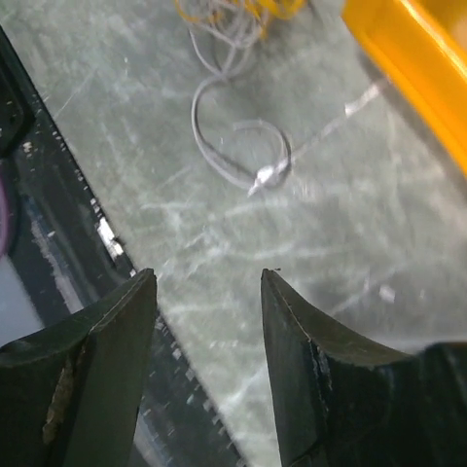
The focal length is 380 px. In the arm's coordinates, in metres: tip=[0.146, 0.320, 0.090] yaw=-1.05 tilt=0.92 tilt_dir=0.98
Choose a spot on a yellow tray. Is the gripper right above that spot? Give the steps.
Yellow tray: at (452, 53)
Spot straight below the gripper: (281, 255)
Offset right in the image ~ 0.079 m
Offset up in the image ~ 0.080 m
Image right, in the arm's axes = (cos(yaw), sin(yaw)) = (cos(-1.05), sin(-1.05)) = (0.498, -0.867)
Image up, in the arm's axes = (-sin(yaw), cos(yaw)) = (0.867, 0.498)
Move = offset right * image right + offset up * image up = 0.079 * (0.498, -0.867) + 0.080 * (0.867, 0.498) = (0.109, -0.029) m
Goal = tip + move = (0.146, 0.320) + (0.109, -0.029) = (0.255, 0.291) m
Length of the move = sqrt(0.109**2 + (-0.029)**2) = 0.113 m
Lined up (within 0.02 m)? 0.113 >= 0.02, so no
